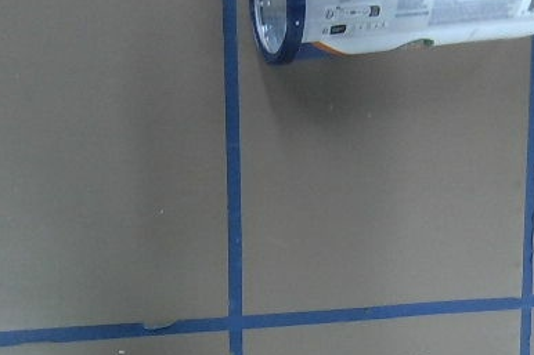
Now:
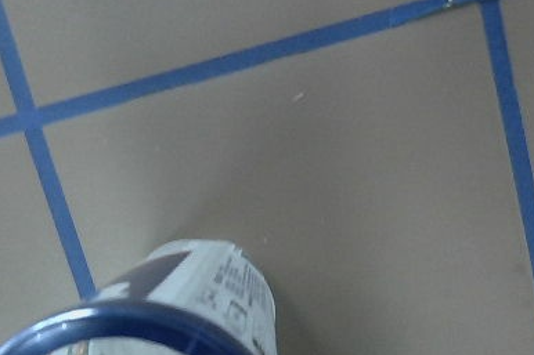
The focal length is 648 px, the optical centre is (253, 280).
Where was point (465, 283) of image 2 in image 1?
[486, 186]
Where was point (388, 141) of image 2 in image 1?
[462, 70]
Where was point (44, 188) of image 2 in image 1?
[221, 23]
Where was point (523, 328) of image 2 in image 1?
[514, 227]
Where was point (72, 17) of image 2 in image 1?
out of view
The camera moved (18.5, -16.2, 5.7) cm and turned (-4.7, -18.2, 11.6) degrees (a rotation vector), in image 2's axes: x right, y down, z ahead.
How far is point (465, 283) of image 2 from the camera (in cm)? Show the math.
Same point in image 1: (486, 186)
Lens distortion: small
Without the rotation = (486, 186) rotated by (4.7, 18.2, -11.6) degrees = (728, 29)
Disparity in x = 728 - 465 = 263 px
Pixels from centre = 728 - 253 = 475 px
Depth = (focal length × move right - pixels from centre × move ahead) / disparity = (648 × 18.5 - 475 × 5.7) / 263 = (11988 - 2707.5) / 263 = 9280.5 / 263 = 35.3 cm
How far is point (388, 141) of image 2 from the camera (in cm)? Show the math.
Same point in image 1: (462, 70)
Lens distortion: small
Without the rotation = (462, 70) rotated by (4.7, 18.2, -11.6) degrees = (670, -101)
Disparity in x = 670 - 388 = 282 px
Pixels from centre = 670 - 253 = 417 px
Depth = (focal length × move right - pixels from centre × move ahead) / disparity = (648 × 18.5 - 417 × 5.7) / 282 = (11988 - 2376.9) / 282 = 9611.1 / 282 = 34.1 cm
